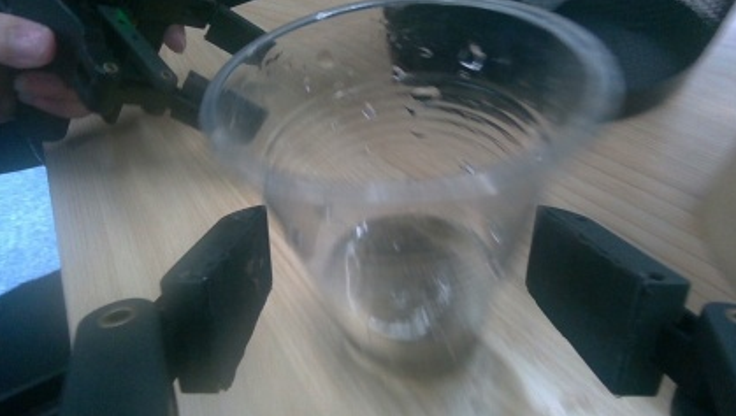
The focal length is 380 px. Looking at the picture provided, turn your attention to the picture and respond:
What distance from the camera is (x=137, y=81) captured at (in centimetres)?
16.4

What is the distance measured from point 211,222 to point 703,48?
27.5cm

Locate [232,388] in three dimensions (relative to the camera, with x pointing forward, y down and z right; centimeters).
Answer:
(12.8, 6.1, -4.6)

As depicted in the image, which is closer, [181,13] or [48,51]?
[48,51]

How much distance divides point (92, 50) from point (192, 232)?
0.085m

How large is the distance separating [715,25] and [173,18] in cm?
29.3

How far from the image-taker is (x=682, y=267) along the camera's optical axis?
14.0 centimetres

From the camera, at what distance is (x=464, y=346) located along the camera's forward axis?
0.128 meters

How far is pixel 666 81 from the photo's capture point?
199 mm

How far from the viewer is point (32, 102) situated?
0.205 meters

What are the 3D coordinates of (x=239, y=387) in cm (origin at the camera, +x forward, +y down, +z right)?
(12.8, 6.1, -4.3)

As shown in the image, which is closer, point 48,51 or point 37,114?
point 48,51

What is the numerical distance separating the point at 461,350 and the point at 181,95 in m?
0.161

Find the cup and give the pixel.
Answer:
(408,172)

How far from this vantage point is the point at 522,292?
0.462 ft

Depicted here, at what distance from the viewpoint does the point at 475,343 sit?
129mm

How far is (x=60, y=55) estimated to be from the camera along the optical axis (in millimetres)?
154
